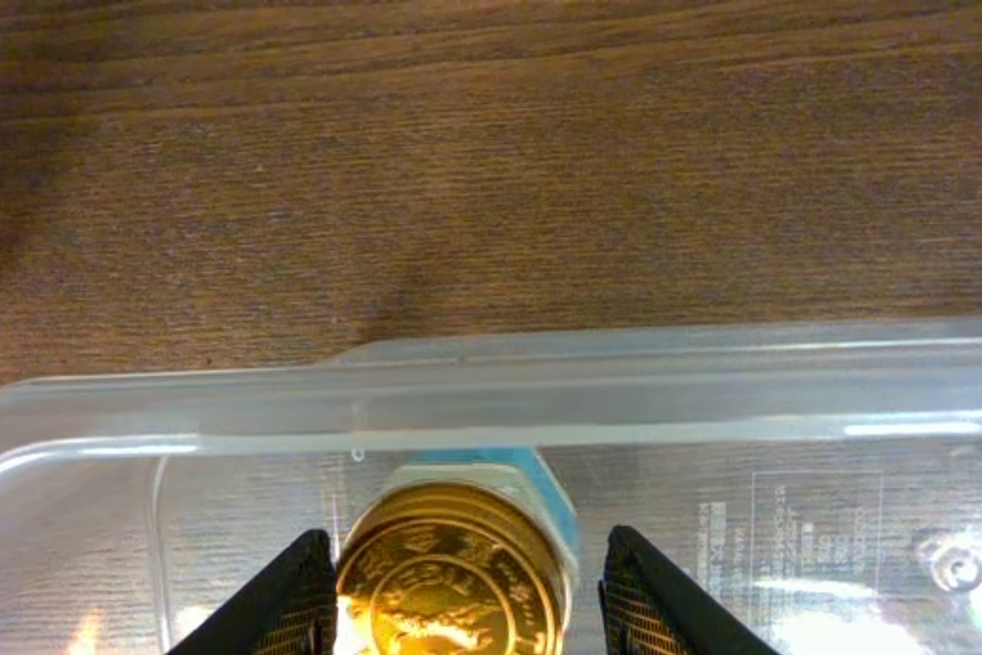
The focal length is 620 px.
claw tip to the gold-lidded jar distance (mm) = 6
